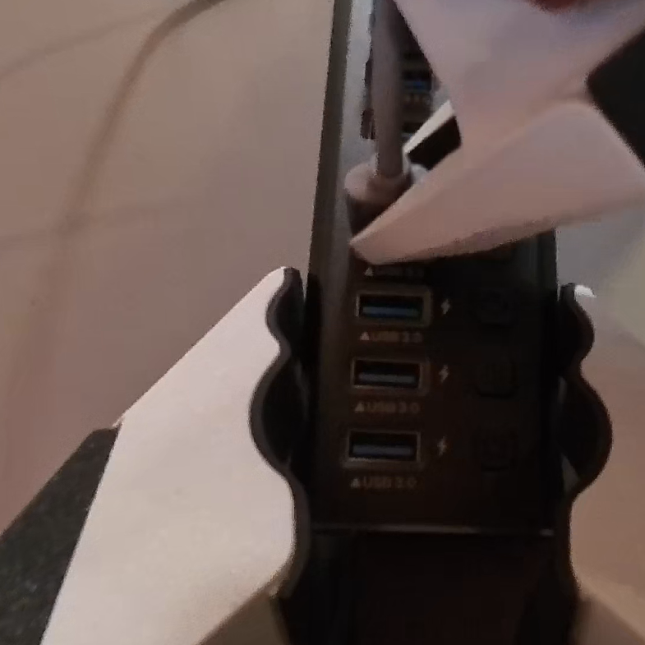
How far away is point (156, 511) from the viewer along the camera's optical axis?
0.083 meters

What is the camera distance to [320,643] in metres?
0.128

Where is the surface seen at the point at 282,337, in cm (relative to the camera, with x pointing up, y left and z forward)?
(-0.3, 0.6, 11.4)

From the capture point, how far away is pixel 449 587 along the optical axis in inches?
5.14

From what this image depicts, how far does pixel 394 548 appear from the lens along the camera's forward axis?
5.32 inches

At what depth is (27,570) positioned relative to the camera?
7.7 cm

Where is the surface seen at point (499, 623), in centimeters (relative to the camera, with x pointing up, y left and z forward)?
(-6.1, -3.6, 12.6)

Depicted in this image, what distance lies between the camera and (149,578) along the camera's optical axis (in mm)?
74

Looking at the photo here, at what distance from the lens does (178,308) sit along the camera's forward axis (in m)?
0.162

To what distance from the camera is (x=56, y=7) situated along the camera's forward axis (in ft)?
0.654

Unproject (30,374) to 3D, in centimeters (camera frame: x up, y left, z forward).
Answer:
(-1.3, 6.3, 16.1)

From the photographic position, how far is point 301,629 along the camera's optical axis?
0.240ft
